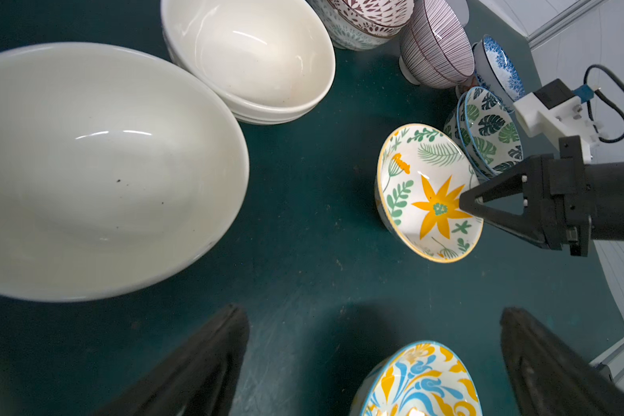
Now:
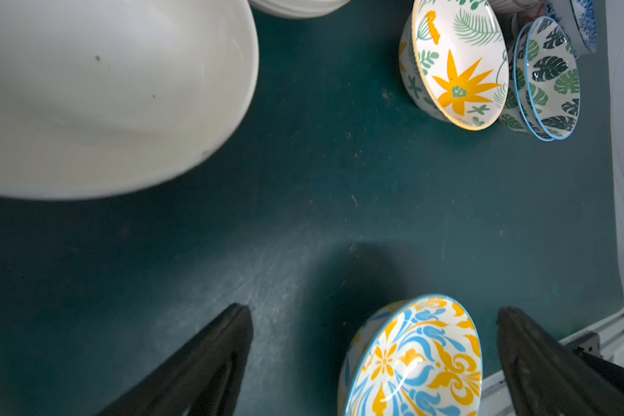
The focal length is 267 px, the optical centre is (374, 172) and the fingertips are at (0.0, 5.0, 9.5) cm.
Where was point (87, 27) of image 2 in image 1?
[110, 160]
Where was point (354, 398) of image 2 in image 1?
out of view
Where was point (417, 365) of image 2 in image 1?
out of view
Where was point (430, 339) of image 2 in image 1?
[429, 393]
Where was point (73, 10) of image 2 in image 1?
[100, 149]
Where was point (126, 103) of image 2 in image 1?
[139, 214]
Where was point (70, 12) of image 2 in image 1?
[97, 152]
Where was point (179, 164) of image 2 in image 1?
[189, 256]
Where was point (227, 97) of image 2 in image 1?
[225, 198]
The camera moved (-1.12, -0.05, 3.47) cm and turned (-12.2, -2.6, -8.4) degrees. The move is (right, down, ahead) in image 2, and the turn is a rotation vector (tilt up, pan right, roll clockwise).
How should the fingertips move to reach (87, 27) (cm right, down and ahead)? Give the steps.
In image 1: (110, 160)
Lens distortion: small
Without the rotation = (110, 160) rotated by (12.2, 2.6, 8.4) degrees = (130, 65)
Shift in x = 130 − 87 = 43 px
Pixels from centre = 130 − 374 = -244 px
Depth = (focal length × move right − pixels from centre × move ahead) ÷ shift = (267 × (-1.12) − (-244) × 3.47) ÷ 43 = (-299.04 − (-846.68)) ÷ 43 = 547.64 ÷ 43 = 12.7 cm
Right of the camera ≈ -13.7 cm
Down from the camera ≈ -6.5 cm
Offset = (right, down, depth) − fingertips = (-13.7, -6.5, 12.7) − (0.0, 5.0, 9.5) = (-13.7, -11.5, 3.2) cm
If I closed now, would that point be between the fingertips? no
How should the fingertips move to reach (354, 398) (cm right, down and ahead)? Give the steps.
In image 1: out of view, so can't triangulate
Depth by eye ≈ 16.7 cm
Right of the camera ≈ -1.3 cm
Down from the camera ≈ 13.3 cm
Offset = (right, down, depth) − fingertips = (-1.3, 13.3, 16.7) − (0.0, 5.0, 9.5) = (-1.3, 8.3, 7.2) cm
If I closed now, would that point be between the fingertips? no
